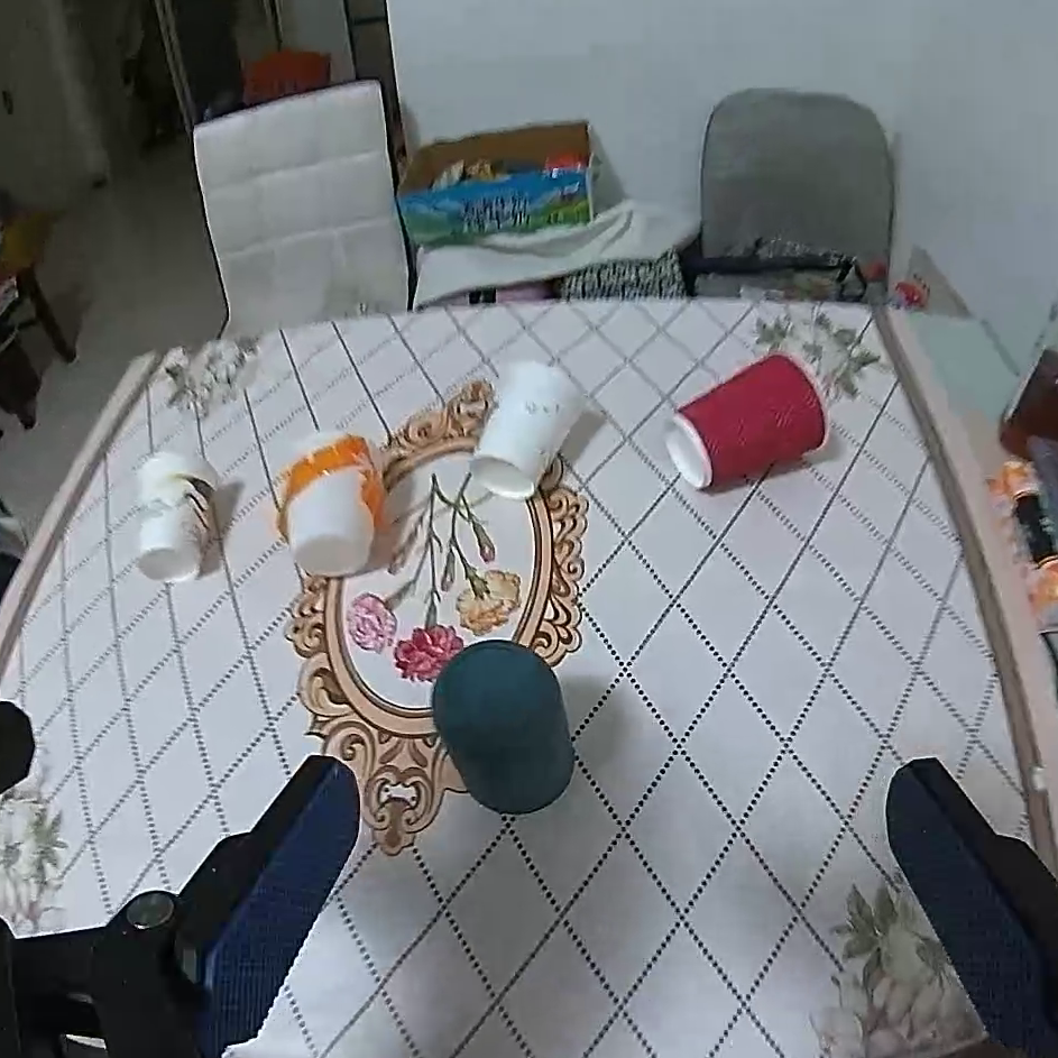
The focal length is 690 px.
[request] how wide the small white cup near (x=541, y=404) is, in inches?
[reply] 2.6
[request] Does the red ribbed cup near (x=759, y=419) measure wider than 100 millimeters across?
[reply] No
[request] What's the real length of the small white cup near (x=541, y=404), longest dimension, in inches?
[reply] 4.6
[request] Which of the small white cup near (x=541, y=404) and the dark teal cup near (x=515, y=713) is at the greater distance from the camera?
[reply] small white cup
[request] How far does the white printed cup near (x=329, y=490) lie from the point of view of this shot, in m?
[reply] 0.510
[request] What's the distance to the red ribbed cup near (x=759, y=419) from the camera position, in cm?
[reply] 53.4
